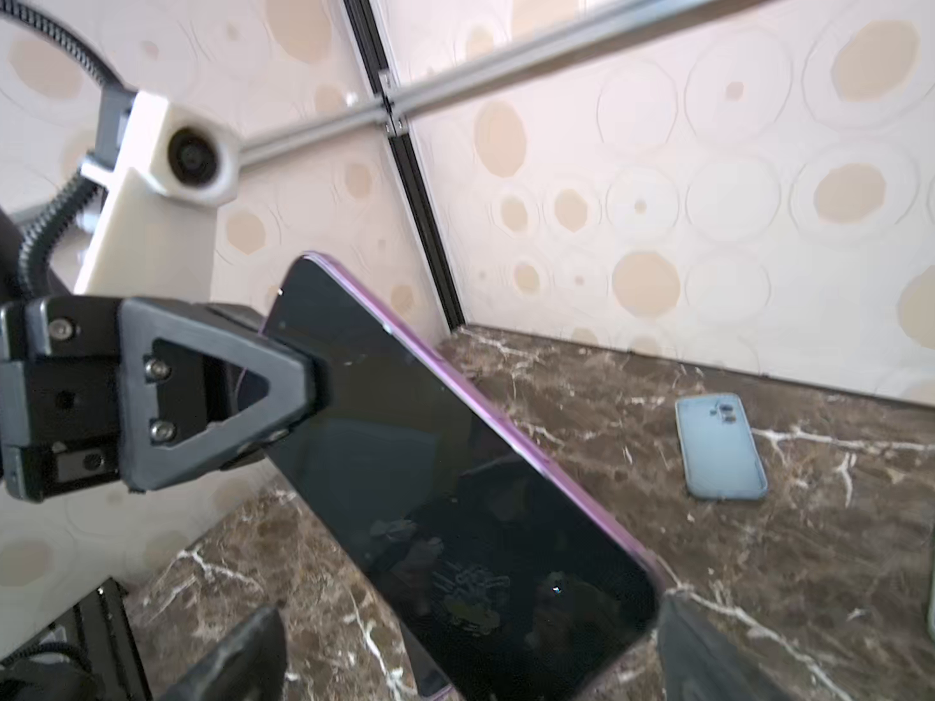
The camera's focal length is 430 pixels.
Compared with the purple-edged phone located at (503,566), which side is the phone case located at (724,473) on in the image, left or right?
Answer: right
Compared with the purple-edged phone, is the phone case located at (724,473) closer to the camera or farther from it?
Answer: farther
